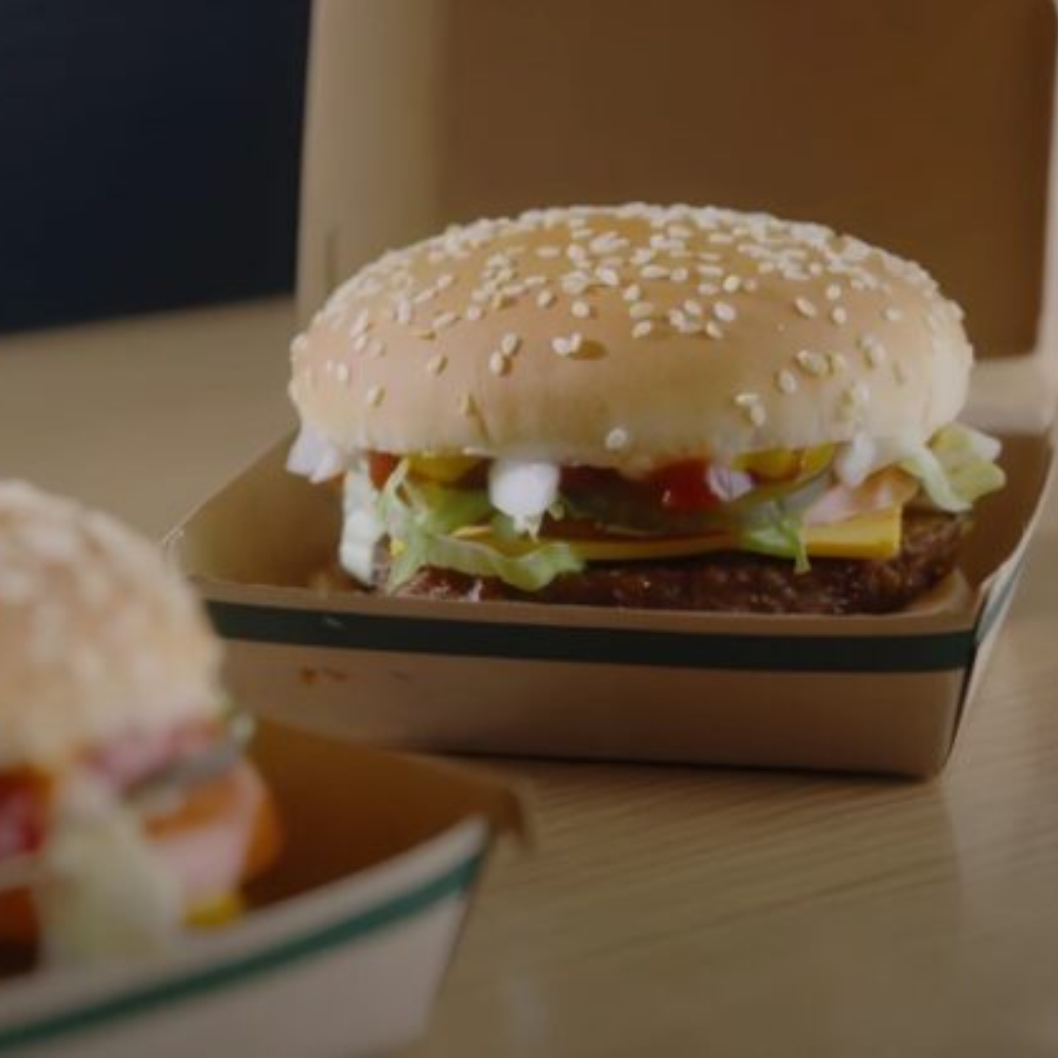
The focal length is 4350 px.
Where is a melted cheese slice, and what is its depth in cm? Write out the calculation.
Pixel: (819, 540)
Endpoints: (457, 535), (900, 535)
Size in pixels = 900 - 457 = 443 px
Actual size ≈ 6.7 cm
Depth = focal length × actual size / size in pixels = 4350 × 6.7 / 443 = 65.8 cm
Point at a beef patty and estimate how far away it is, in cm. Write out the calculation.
Pixel: (731, 578)
Endpoints: (394, 593), (953, 563)
Size in pixels = √((953 - 394)² + (593 - 563)²) = 560 px
Actual size ≈ 8.4 cm
Depth = focal length × actual size / size in pixels = 4350 × 8.4 / 560 = 65.2 cm
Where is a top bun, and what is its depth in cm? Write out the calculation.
Pixel: (631, 341)
Endpoints: (293, 351), (963, 331)
Size in pixels = √((963 - 293)² + (351 - 331)²) = 670 px
Actual size ≈ 10.0 cm
Depth = focal length × actual size / size in pixels = 4350 × 10.0 / 670 = 64.9 cm
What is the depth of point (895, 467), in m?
0.67
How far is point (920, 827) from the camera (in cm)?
57.8
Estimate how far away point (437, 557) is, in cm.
65.2
